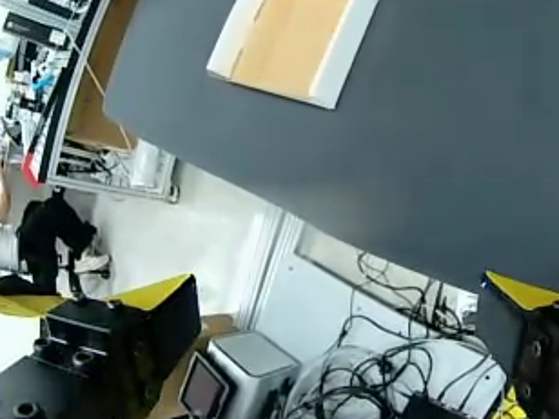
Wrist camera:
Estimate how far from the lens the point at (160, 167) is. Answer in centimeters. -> 178
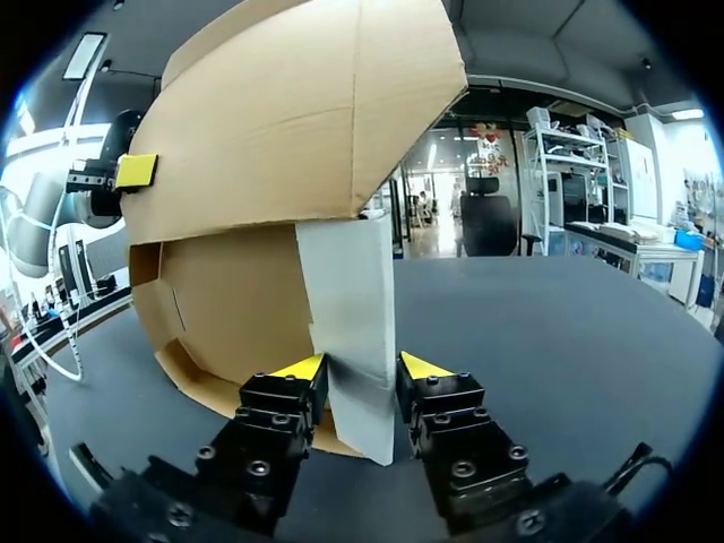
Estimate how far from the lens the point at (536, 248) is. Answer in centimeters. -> 233
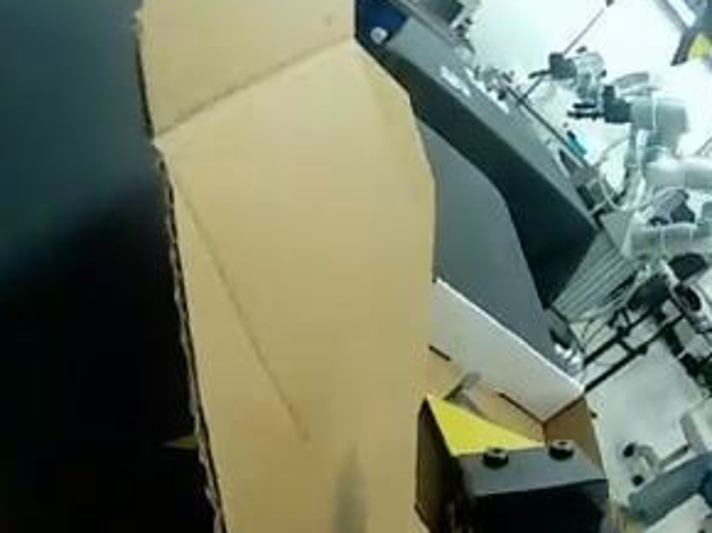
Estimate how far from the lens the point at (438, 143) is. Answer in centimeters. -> 72
